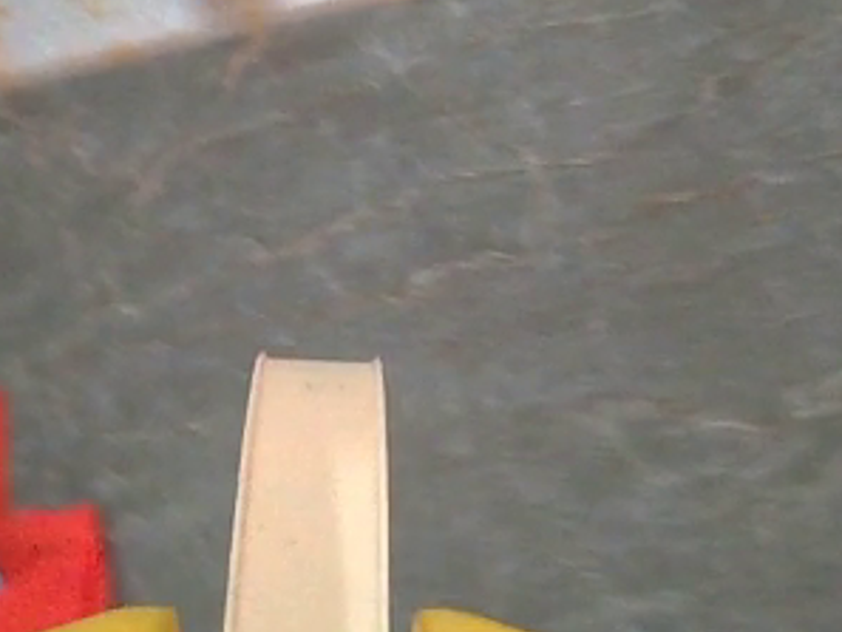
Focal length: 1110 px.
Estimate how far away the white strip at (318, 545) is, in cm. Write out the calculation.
Physical span ≈ 2.3 cm
Edges: (232, 542), (385, 549)
Span in the image = √((385 − 232)² + (549 − 542)²) = 153 px
Depth = focal length × physical span / span in the image = 1110 × 2.3 / 153 = 16.7 cm
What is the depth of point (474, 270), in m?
0.392
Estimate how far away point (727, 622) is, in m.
0.297
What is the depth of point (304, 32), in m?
0.498
